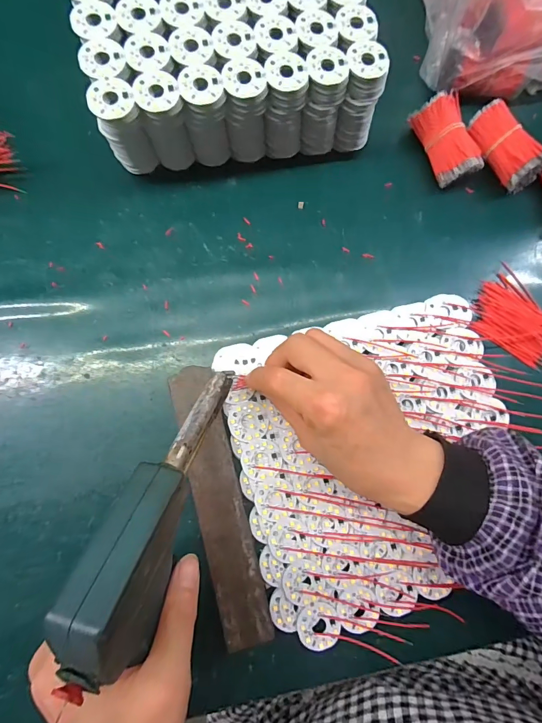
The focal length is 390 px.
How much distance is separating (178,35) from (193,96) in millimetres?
49

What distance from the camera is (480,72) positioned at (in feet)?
1.119

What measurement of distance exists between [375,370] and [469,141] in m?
0.237

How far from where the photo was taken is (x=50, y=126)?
13.24 inches

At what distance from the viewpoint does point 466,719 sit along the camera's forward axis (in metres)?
0.221

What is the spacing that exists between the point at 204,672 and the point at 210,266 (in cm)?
31.1

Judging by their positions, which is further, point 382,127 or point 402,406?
point 382,127

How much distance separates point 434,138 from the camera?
33.7 centimetres

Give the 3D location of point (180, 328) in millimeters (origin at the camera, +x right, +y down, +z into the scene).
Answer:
(-76, -27, 322)

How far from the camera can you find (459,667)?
0.316m

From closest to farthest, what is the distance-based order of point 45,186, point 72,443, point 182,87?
1. point 182,87
2. point 72,443
3. point 45,186

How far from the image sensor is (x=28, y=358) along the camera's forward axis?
30.8 centimetres

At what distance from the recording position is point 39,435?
0.978 feet

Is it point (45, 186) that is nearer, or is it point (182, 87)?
point (182, 87)

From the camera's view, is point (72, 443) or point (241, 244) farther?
point (241, 244)

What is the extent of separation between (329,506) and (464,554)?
9.3 centimetres

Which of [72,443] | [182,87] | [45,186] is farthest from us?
[45,186]

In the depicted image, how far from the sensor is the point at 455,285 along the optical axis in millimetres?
342

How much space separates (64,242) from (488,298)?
1.203 ft

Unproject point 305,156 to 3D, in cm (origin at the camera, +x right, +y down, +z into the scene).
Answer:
(3.1, -18.4, 34.7)

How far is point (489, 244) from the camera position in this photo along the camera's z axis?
0.350 metres

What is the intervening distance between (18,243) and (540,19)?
47.1 centimetres

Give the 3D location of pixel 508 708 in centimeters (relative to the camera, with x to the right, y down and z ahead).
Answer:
(14.6, 21.4, 23.7)
